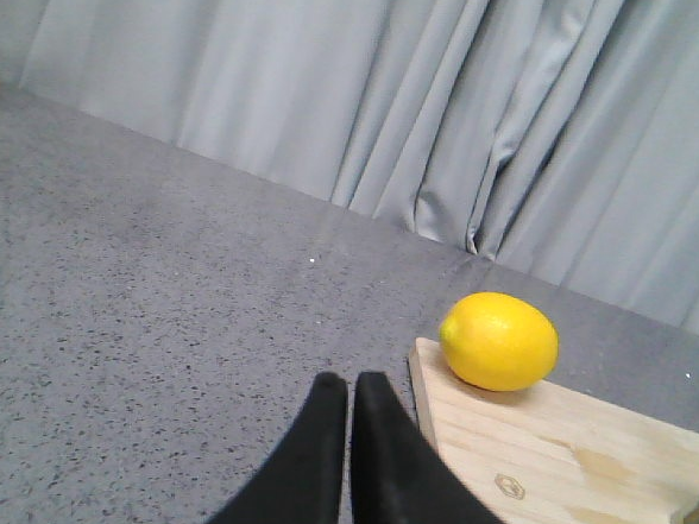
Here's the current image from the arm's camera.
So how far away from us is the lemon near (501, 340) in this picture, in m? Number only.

0.36

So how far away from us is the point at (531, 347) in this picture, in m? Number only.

0.37

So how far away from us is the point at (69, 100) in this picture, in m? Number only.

0.67

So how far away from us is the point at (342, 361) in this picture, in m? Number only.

0.40

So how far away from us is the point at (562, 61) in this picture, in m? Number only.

0.66

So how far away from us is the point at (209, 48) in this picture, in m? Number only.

0.67

